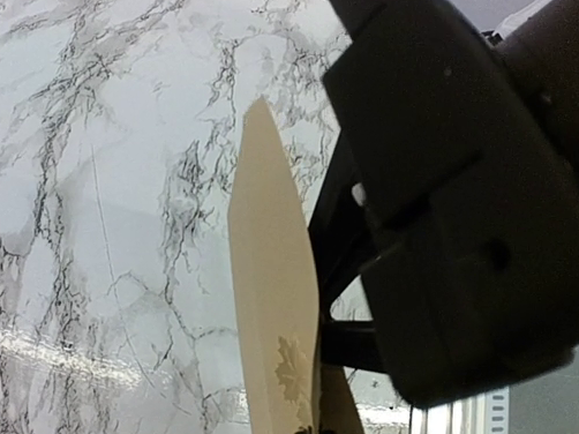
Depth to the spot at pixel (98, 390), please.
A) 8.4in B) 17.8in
A)
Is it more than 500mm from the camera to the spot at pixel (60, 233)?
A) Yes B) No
B)
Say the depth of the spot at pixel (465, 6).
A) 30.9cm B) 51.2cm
B)
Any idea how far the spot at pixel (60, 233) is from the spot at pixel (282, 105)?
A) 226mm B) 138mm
A)
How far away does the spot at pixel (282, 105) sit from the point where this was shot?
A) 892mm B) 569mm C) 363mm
C)
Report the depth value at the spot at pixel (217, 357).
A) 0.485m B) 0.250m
B)
